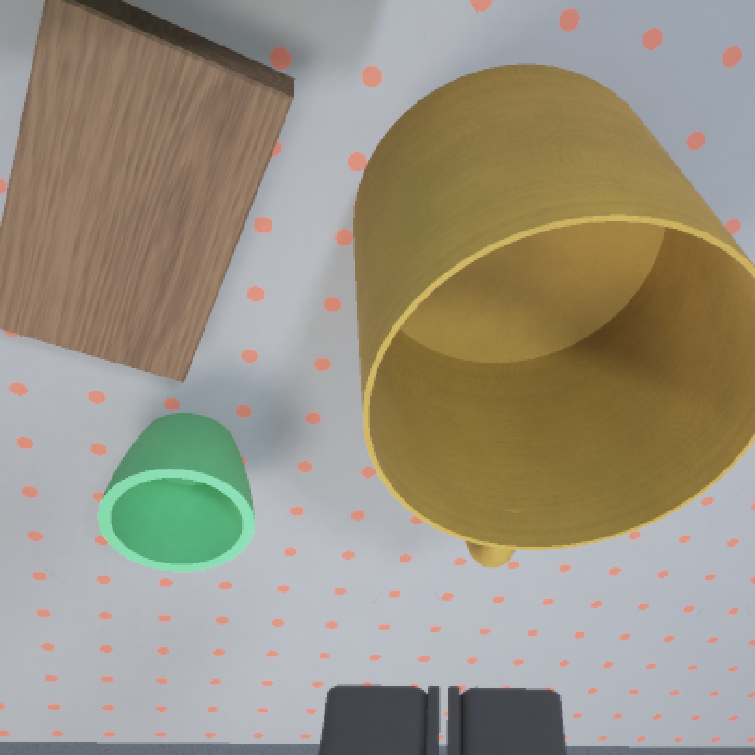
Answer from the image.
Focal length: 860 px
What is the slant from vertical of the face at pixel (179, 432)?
14 deg
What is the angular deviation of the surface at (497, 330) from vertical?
90 deg
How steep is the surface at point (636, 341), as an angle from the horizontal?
89 deg
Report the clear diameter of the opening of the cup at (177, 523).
4.0cm
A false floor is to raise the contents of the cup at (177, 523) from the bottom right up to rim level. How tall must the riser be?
3.1cm
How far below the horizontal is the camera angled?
52 deg
